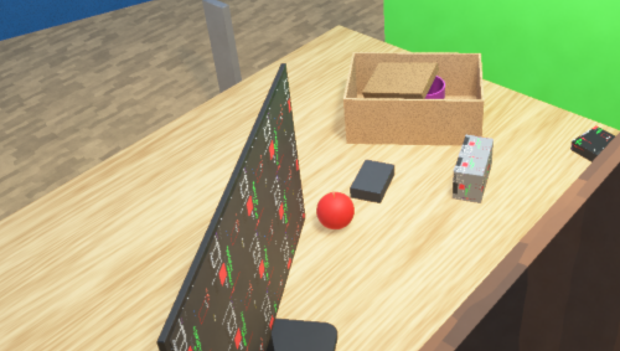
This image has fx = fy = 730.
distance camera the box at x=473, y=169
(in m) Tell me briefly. Roughly 1.42 m.
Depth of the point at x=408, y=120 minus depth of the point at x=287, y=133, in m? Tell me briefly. 0.43 m behind.
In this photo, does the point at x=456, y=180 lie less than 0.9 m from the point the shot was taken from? No
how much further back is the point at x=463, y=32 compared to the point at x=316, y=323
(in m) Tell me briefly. About 0.80 m.
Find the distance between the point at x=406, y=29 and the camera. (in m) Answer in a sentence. The depth is 2.20 m.
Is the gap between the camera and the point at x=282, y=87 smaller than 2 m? Yes
